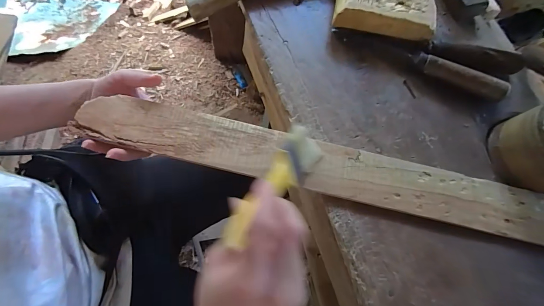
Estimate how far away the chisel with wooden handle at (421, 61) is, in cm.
38.5
